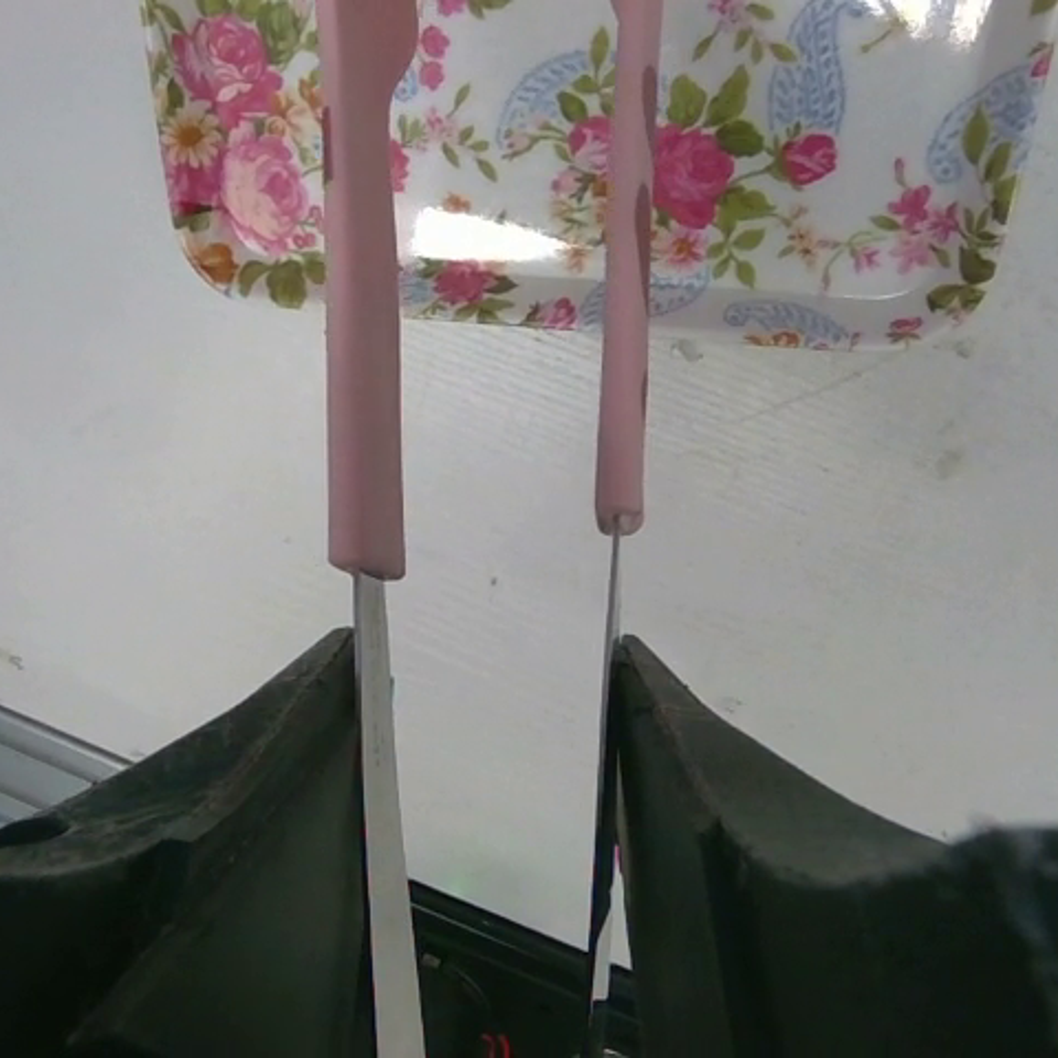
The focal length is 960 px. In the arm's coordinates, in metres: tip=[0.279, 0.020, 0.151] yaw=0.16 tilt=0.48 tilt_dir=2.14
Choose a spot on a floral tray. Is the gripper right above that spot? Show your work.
Floral tray: at (827, 243)
Spot straight below the gripper: (608, 390)
Offset right in the image ≈ 0.055 m
Offset up in the image ≈ 0.044 m
Image right, in the arm's axes = (cos(yaw), sin(yaw)) = (cos(0.16), sin(0.16)) = (0.987, 0.159)
Image up, in the arm's axes = (-sin(yaw), cos(yaw)) = (-0.159, 0.987)
Move = offset right × image right + offset up × image up = 0.055 × (0.987, 0.159) + 0.044 × (-0.159, 0.987) = (0.047, 0.052) m
New position = tip + move = (0.279, 0.020) + (0.047, 0.052) = (0.326, 0.072) m
Distance to move = √(0.047² + 0.052²) = 0.070 m
Lined up (within 0.02 m)? 0.070 ≥ 0.02, so no
